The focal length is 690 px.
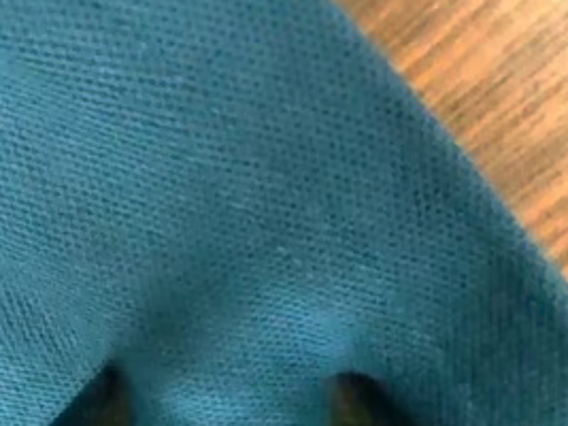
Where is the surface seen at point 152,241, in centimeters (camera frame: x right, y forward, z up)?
(-1.6, 8.5, -0.3)

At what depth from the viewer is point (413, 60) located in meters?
0.081

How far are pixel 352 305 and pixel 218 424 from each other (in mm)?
25

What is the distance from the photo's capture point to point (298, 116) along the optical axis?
7.9cm

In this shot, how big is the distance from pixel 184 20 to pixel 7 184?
3.0 cm

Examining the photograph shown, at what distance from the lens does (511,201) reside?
8.9 cm

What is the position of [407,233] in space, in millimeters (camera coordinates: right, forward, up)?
(15, 85, -2)

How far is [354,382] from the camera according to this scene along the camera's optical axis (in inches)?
3.57

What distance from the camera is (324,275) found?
8.6cm

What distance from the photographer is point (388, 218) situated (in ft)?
0.276

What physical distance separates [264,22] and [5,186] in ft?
0.121

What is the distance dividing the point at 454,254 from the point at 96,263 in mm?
44

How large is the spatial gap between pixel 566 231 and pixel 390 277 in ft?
0.080

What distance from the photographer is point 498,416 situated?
0.311 ft

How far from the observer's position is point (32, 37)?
0.074 meters

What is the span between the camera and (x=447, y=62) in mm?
81

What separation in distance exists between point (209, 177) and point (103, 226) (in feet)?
0.049

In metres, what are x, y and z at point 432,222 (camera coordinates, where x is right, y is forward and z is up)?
(0.018, 0.085, -0.001)
